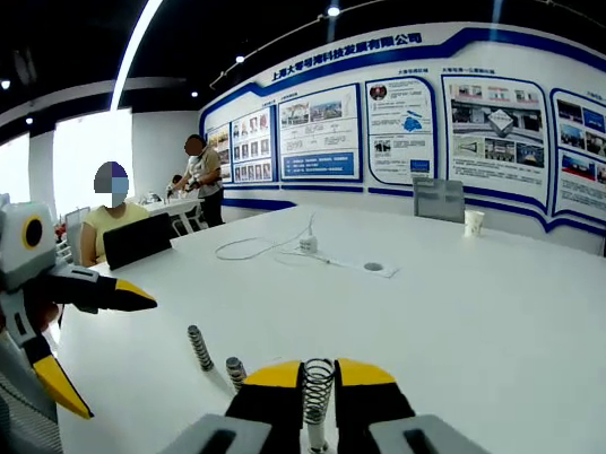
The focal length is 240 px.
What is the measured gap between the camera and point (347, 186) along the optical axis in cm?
248.5

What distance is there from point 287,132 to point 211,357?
2965 mm

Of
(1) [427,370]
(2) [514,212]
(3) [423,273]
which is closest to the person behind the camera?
(1) [427,370]

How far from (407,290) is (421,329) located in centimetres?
10.9

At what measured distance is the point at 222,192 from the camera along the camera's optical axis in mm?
2616

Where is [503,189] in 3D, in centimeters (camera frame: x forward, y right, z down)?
(141.8, 162.5, -36.2)

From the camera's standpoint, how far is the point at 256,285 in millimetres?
423

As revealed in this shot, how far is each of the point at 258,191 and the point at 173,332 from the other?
3.354m

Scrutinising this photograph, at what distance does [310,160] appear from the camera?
2.735 m

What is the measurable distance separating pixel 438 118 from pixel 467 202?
0.783 metres

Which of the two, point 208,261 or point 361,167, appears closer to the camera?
point 208,261

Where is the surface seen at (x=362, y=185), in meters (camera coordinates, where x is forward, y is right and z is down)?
(2.366, 0.603, -0.431)

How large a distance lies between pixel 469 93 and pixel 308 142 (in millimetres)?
1850

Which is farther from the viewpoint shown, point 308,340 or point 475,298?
point 475,298

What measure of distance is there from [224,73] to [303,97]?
5.980ft

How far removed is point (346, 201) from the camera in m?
2.550

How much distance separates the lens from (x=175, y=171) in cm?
420.6

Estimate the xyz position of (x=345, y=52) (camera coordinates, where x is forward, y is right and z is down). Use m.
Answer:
(2.050, 0.410, -1.923)

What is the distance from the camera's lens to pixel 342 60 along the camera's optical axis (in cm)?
210.6

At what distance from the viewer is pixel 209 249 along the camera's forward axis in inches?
25.58

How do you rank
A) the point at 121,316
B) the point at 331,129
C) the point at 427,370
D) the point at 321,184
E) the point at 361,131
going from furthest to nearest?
the point at 321,184, the point at 331,129, the point at 361,131, the point at 121,316, the point at 427,370

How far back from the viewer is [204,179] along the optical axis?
7.749 ft

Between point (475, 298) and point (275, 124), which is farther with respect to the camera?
point (275, 124)
